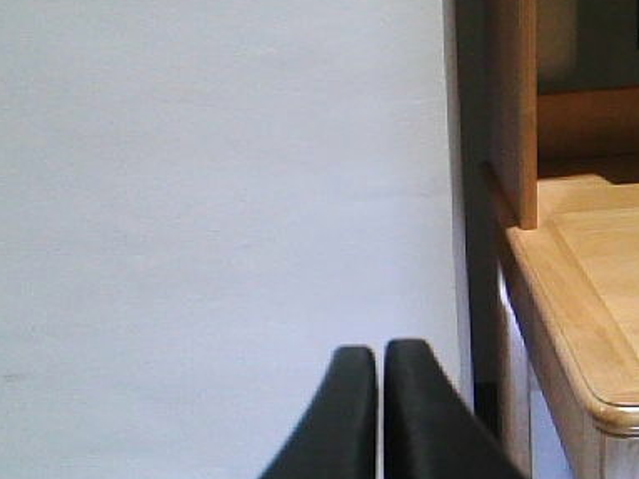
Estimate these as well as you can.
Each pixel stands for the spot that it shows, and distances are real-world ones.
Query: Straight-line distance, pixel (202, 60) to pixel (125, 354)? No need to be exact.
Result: 32 cm
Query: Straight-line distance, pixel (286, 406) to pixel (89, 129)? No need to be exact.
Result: 35 cm
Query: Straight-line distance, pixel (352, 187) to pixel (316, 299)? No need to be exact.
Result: 12 cm
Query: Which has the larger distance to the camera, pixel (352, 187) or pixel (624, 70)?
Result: pixel (624, 70)
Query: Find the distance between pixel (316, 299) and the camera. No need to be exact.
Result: 83 cm
